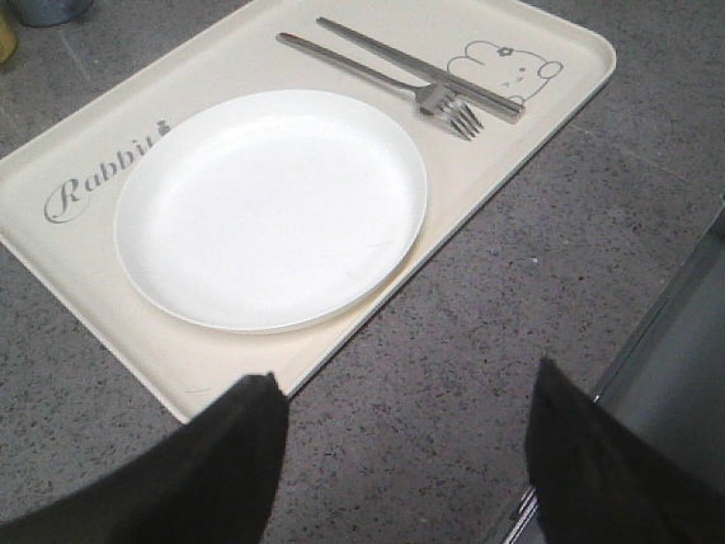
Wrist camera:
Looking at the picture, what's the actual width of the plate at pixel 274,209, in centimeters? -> roughly 18.2 centimeters
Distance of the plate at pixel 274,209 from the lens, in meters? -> roughly 0.385 meters
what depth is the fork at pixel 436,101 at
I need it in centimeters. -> roughly 42.4 centimeters
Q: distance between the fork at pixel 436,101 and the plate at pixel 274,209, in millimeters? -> roughly 133 millimeters
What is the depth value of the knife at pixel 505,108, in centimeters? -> roughly 42.1 centimeters
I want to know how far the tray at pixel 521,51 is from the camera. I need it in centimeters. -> roughly 45.6 centimeters
